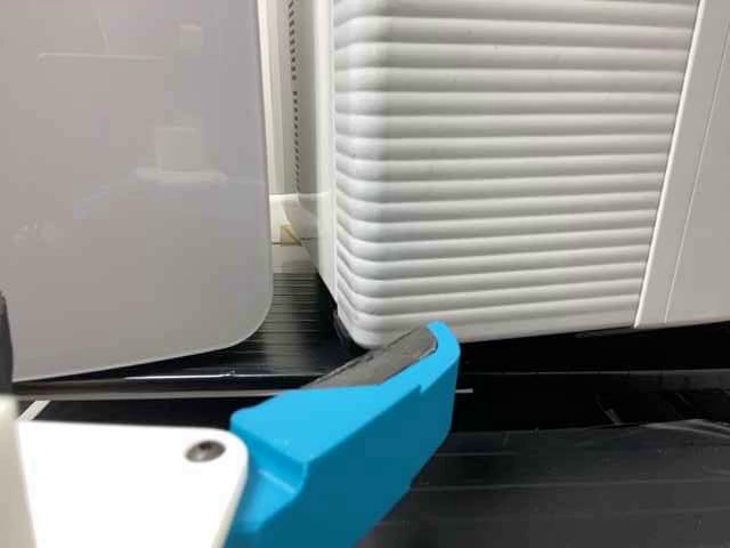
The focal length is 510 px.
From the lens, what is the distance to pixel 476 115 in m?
0.16

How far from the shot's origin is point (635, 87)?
16.0 cm

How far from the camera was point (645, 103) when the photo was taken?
0.16 m

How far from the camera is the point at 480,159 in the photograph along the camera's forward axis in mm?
163

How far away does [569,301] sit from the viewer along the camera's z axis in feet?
0.61

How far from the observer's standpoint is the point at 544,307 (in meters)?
0.19
